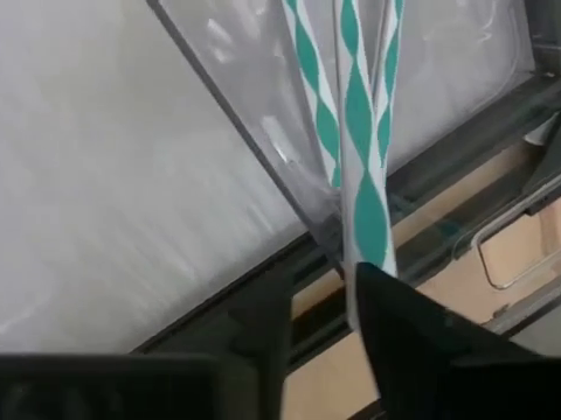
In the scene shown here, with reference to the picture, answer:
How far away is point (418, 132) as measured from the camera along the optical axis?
19.3 cm

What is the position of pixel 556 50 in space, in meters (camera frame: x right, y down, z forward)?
(0.145, -0.084, 0.194)

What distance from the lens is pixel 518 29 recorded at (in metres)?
0.188

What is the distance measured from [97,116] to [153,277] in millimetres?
89

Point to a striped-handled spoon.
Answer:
(360, 175)

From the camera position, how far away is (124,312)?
0.211 meters

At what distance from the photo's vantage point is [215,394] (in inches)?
1.39

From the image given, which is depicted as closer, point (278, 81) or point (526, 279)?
point (278, 81)

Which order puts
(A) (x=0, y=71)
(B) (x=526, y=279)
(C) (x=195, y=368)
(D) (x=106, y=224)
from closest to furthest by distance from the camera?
(C) (x=195, y=368)
(A) (x=0, y=71)
(D) (x=106, y=224)
(B) (x=526, y=279)

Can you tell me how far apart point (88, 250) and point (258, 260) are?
0.089 m

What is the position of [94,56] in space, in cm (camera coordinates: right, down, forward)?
(-7.6, -6.2, 15.4)

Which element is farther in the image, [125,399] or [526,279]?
[526,279]

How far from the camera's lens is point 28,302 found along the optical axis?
0.194m

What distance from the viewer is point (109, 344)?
0.219 metres

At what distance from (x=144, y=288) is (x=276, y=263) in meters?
0.074

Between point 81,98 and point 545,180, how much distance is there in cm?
25.6

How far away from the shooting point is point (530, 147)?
0.700 ft

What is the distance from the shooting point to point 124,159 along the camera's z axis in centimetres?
17.5
